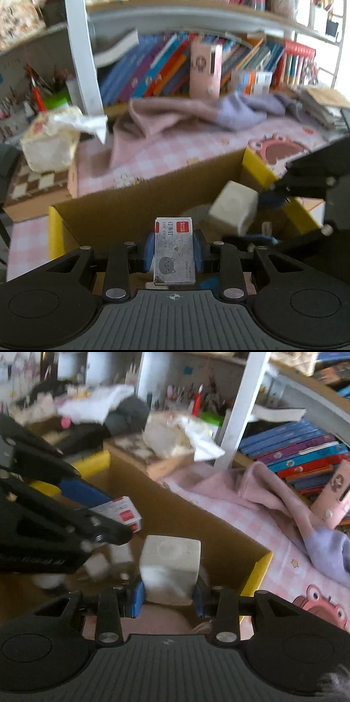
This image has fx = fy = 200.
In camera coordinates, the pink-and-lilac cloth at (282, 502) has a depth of 38 cm.
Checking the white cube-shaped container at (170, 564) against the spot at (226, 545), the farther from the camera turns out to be the spot at (226, 545).
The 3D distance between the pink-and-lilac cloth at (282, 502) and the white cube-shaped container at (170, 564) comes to 35 cm.
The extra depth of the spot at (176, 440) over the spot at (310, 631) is 31 cm.
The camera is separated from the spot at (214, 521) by 20 cm.
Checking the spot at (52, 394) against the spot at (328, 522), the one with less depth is the spot at (328, 522).
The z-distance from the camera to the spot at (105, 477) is 27 cm.
